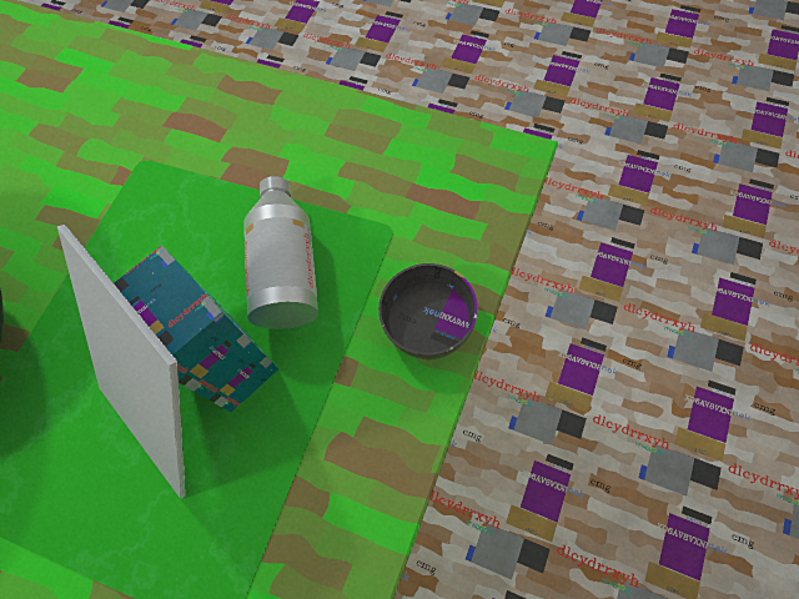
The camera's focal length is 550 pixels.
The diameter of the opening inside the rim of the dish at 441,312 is 8.4 cm.
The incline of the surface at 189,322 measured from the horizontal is 0°.
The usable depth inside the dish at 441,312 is 2.8 cm.
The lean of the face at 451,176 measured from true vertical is 90°.
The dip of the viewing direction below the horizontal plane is 67°.
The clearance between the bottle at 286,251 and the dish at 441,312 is 5.5 cm.
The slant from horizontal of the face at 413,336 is 0°.
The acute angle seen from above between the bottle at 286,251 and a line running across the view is 82°.
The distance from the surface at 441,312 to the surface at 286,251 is 15.4 cm.
